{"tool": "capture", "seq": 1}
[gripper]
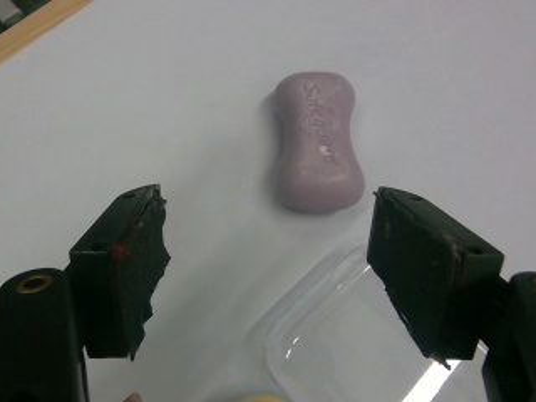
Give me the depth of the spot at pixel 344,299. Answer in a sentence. The spot at pixel 344,299 sits 21.2 cm from the camera.
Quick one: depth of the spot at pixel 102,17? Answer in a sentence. Measured from the camera, the spot at pixel 102,17 is 28.7 cm away.
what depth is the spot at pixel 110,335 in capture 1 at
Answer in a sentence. The camera is separated from the spot at pixel 110,335 in capture 1 by 7.1 cm.
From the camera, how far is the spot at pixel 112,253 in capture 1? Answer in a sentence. The camera depth at the spot at pixel 112,253 in capture 1 is 6.8 cm.
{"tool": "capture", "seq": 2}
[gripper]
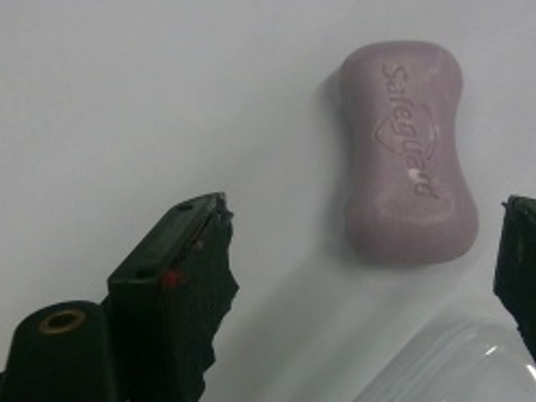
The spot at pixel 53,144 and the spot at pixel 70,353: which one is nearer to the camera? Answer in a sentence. Of the spot at pixel 53,144 and the spot at pixel 70,353, the camera is closer to the spot at pixel 70,353.
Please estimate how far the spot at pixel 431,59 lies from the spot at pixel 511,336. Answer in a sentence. A straight line from the spot at pixel 431,59 to the spot at pixel 511,336 would be 11.4 cm long.
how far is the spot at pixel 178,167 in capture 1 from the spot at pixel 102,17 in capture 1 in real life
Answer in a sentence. From the spot at pixel 102,17 in capture 1 to the spot at pixel 178,167 in capture 1 it is 15.7 cm.
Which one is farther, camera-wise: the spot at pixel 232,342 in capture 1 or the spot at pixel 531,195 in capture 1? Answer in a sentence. Between the spot at pixel 232,342 in capture 1 and the spot at pixel 531,195 in capture 1, the greater distance from the camera belongs to the spot at pixel 531,195 in capture 1.
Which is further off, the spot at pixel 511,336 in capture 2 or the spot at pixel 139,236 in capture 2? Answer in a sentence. As for the spot at pixel 511,336 in capture 2 and the spot at pixel 139,236 in capture 2, the farther away is the spot at pixel 139,236 in capture 2.
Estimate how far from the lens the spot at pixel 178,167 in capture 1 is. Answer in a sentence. The distance between the lens and the spot at pixel 178,167 in capture 1 is 24.0 cm.
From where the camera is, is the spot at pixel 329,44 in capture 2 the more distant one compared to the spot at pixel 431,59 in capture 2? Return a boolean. True
